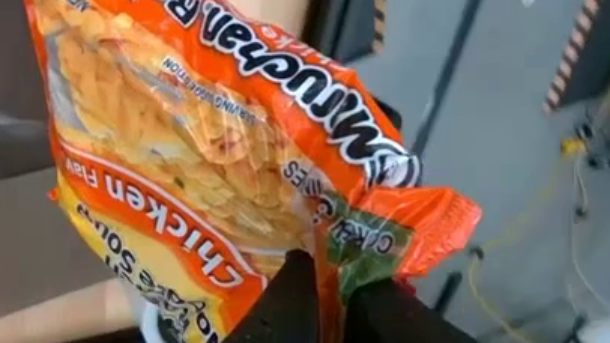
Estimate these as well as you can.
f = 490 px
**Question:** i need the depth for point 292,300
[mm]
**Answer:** 80 mm.

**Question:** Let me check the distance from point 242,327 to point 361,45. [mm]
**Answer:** 247 mm.

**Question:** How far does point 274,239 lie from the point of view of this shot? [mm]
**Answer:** 108 mm.

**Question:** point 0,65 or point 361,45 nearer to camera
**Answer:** Point 0,65.

